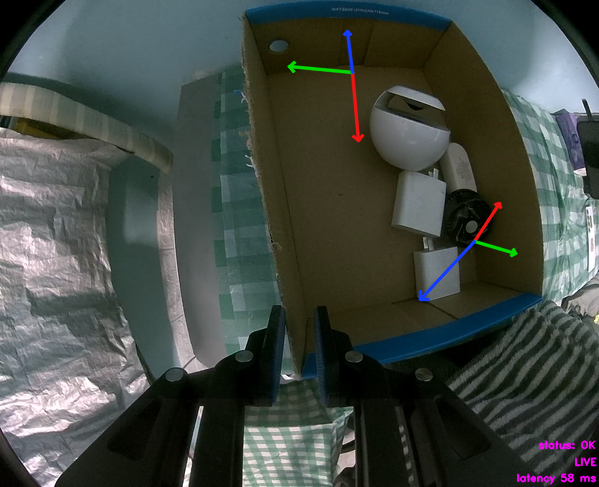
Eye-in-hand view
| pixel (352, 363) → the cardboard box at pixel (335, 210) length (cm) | 17 |
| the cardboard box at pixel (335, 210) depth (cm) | 23 |
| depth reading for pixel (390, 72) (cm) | 22 |
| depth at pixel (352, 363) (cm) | 8 |
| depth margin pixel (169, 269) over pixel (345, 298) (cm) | 32 |
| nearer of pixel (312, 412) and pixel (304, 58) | pixel (304, 58) |
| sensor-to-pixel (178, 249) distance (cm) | 24 |
